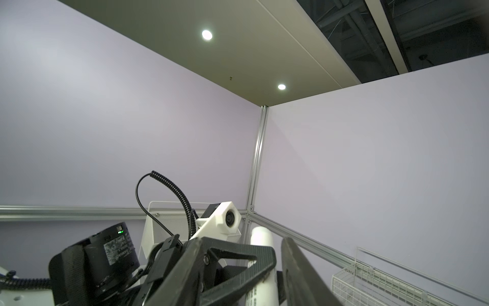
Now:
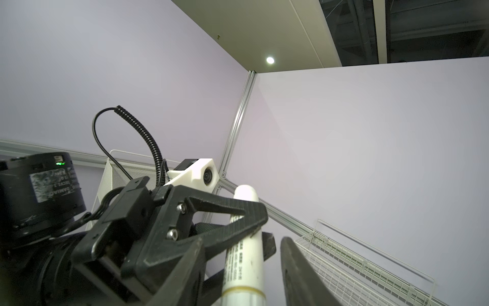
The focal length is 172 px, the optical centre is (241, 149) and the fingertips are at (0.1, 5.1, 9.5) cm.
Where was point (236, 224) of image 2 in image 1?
[250, 271]
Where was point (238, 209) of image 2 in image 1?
[251, 255]
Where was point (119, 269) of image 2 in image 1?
out of view
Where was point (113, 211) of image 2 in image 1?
[155, 271]
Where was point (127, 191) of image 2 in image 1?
[163, 251]
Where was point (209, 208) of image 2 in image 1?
[228, 255]
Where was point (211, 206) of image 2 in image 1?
[229, 254]
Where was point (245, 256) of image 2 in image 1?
[258, 302]
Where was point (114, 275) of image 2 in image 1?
out of view
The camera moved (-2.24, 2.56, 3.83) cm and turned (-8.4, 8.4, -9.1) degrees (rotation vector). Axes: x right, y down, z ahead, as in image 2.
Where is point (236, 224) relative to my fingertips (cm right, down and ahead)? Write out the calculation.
Same point in image 1: (250, 271)
Lens distortion: small, but non-square pixels can throw off triangulation
Estimated depth ≈ 11.2 cm
Right of the camera ≈ -0.3 cm
Down from the camera ≈ 4.6 cm
From the fingertips = (right, down, depth) - fingertips = (-0.3, 4.6, 11.2) - (0.1, 5.1, 9.5) = (-0.4, -0.5, 1.7) cm
Would the fingertips close on that exact spot? no
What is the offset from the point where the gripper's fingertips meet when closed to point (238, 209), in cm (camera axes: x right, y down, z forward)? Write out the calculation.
Same point in image 1: (251, 255)
Lens distortion: small, but non-square pixels can throw off triangulation
Estimated depth ≈ 12.4 cm
Right of the camera ≈ -0.3 cm
Down from the camera ≈ 4.1 cm
From the fingertips = (right, down, depth) - fingertips = (-0.3, 4.1, 12.4) - (0.1, 5.1, 9.5) = (-0.4, -1.0, 2.9) cm
Would the fingertips close on that exact spot? no
